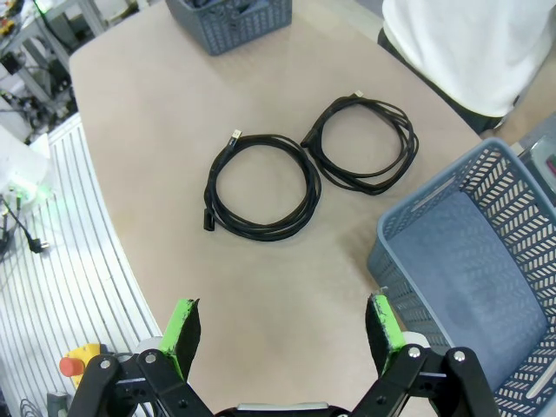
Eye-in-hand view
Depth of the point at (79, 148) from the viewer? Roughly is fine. 0.71 m.
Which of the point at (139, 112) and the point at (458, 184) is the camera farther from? The point at (139, 112).
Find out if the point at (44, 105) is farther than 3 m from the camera No.
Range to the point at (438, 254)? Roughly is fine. 0.40 m.
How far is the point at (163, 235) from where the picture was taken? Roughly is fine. 0.45 m.
